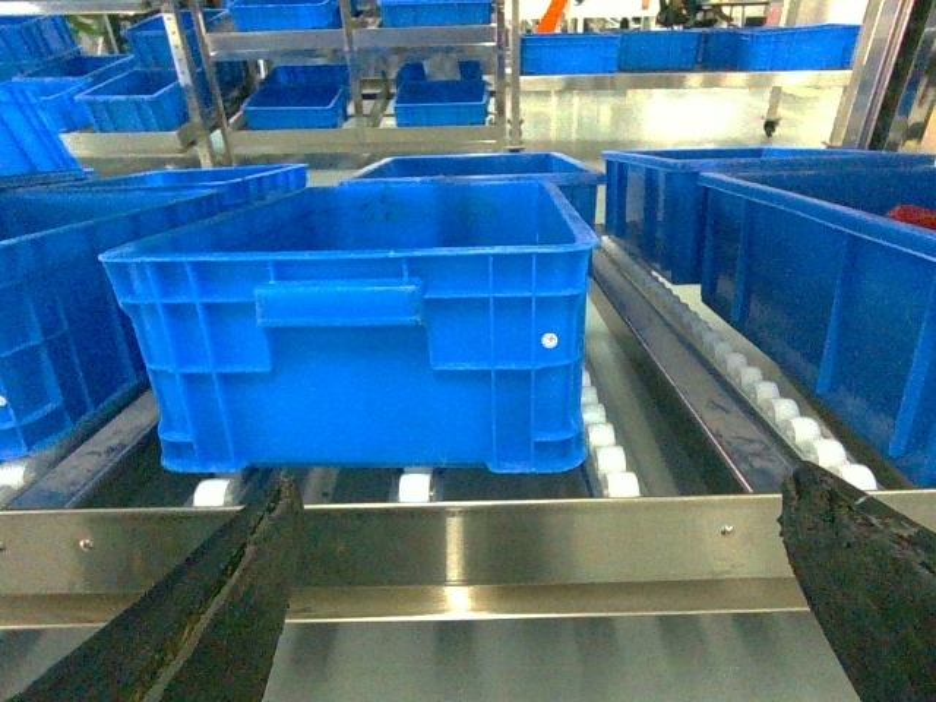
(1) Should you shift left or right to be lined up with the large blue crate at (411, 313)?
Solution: left
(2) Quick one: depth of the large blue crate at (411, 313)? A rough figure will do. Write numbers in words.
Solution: three hundred fifty-three millimetres
